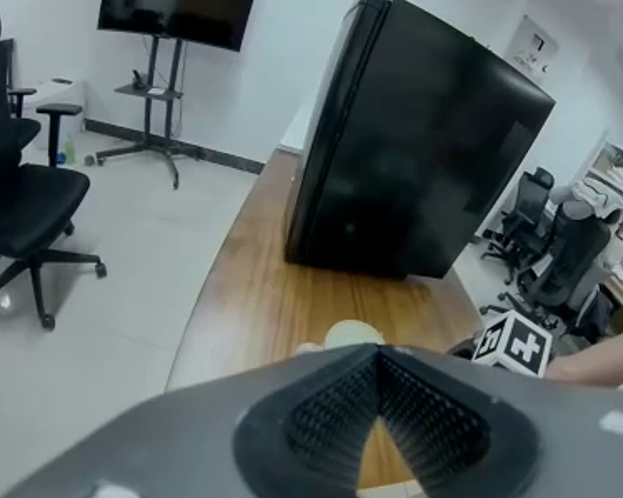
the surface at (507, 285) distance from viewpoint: 193.7 cm
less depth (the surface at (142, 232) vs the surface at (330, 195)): the surface at (330, 195)
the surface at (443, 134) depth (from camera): 33.6 cm
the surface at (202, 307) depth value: 39.9 cm
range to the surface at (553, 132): 155.9 cm
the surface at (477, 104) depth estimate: 29.8 cm
